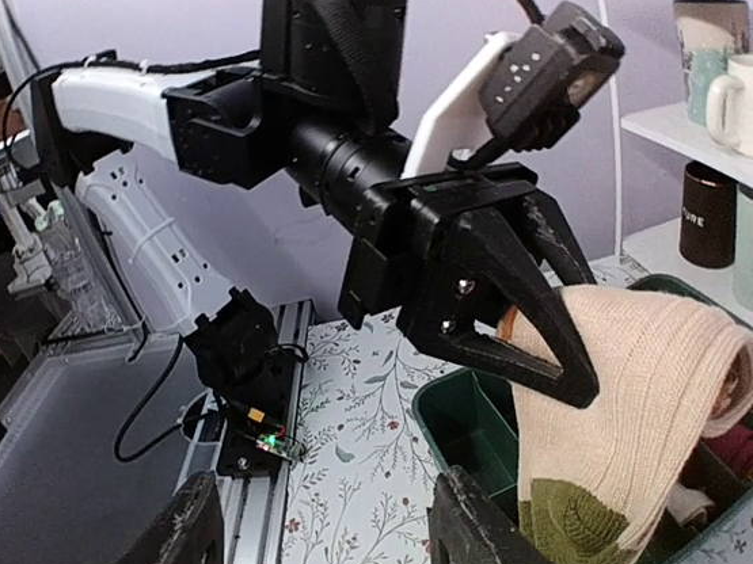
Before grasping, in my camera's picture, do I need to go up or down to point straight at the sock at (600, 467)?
down
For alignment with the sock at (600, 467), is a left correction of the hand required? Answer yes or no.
no
